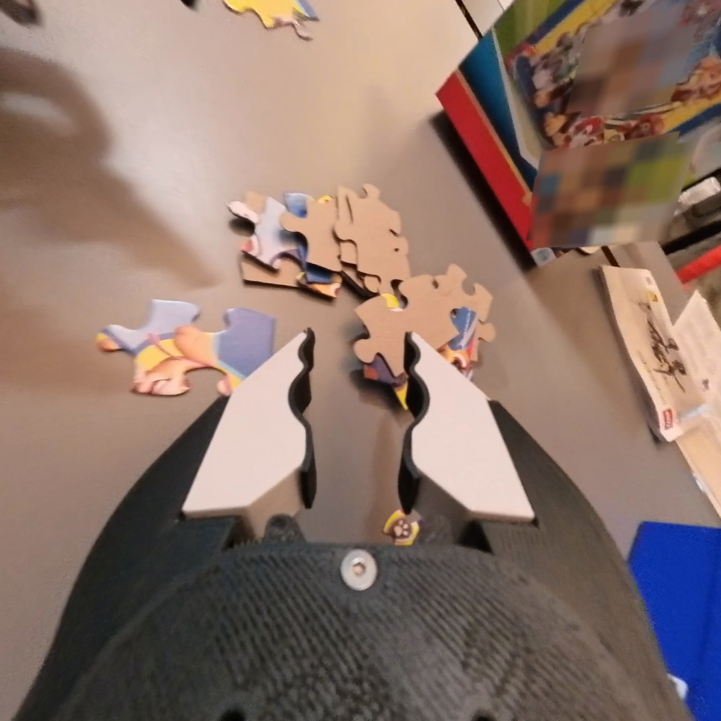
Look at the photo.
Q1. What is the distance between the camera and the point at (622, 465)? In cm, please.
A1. 27.7 cm or so.

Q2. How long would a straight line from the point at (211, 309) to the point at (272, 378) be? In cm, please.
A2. Approximately 7.8 cm.

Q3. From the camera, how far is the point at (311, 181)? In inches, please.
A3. About 7.9 in.

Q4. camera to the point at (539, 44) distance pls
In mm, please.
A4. Roughly 220 mm from the viewpoint.

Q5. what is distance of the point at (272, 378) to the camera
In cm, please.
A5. Roughly 10.1 cm from the viewpoint.

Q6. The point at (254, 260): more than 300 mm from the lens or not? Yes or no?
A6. no

